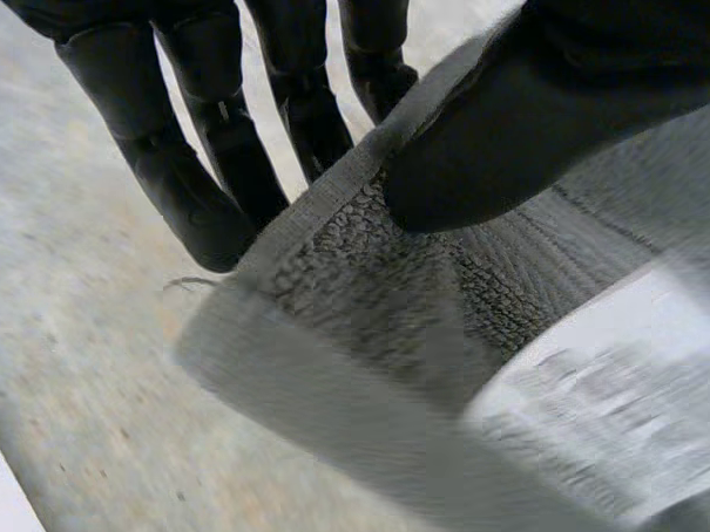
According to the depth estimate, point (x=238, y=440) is 48.8 cm from the camera.
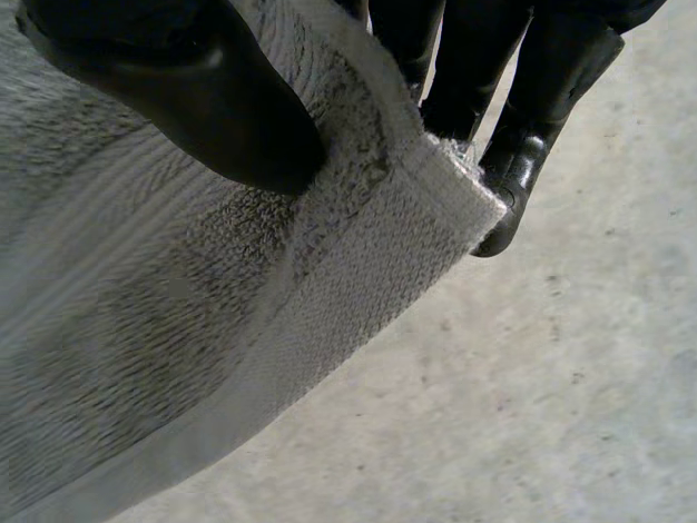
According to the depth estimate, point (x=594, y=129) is 66.8 cm from the camera.
